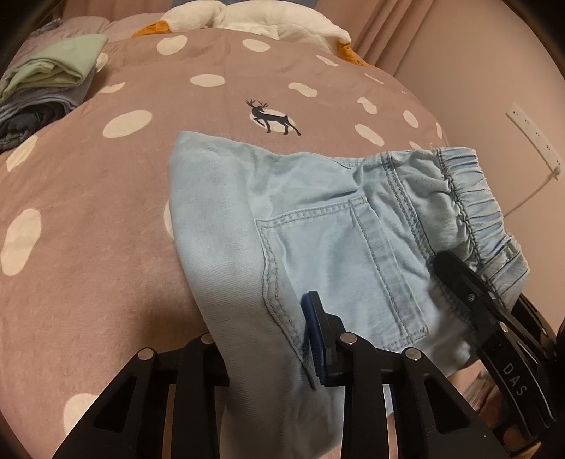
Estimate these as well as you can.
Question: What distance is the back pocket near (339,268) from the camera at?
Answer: Its depth is about 14.4 cm.

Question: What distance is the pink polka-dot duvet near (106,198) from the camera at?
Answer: Its depth is about 13.8 cm.

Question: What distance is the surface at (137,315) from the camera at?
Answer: Its depth is about 10.6 cm.

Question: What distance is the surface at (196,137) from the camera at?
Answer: Its depth is about 12.4 cm.

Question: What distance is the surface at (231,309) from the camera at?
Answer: Its depth is about 8.8 cm.

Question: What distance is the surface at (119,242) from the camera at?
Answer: Its depth is about 12.5 cm.

